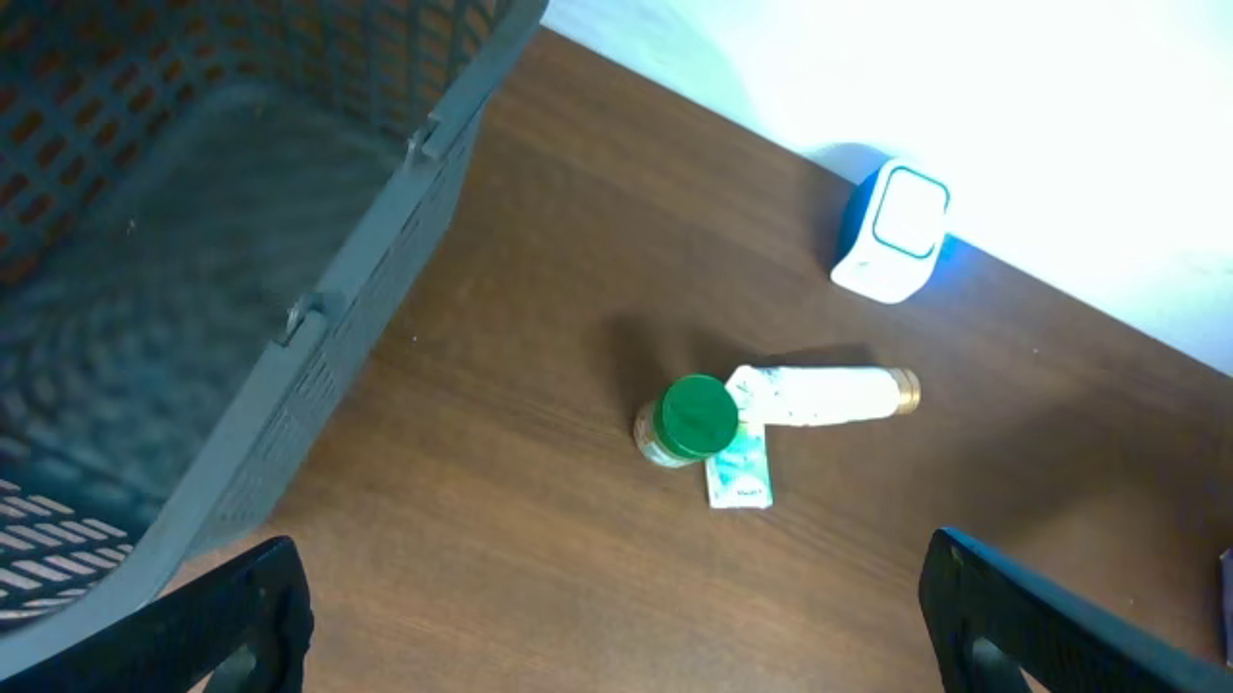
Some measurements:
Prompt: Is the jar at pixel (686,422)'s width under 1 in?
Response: No

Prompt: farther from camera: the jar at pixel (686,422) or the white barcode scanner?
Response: white barcode scanner

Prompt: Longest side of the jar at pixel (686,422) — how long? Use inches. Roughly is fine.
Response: 4

